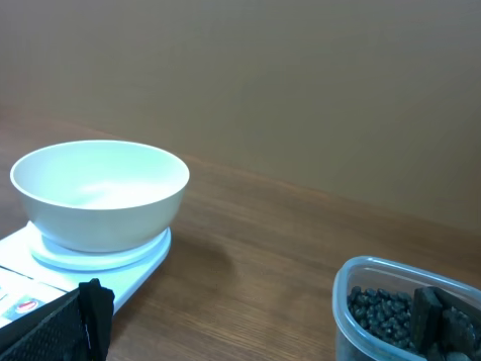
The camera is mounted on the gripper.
Query: In standard image coordinates, is the x value of the white bowl at (100, 187) less than half the image width?
Result: yes
Query: Using clock directions with 12 straight ahead, is the white bowl at (100, 187) nearer 9 o'clock or 3 o'clock for someone in front of the camera facing it?
Result: 3 o'clock
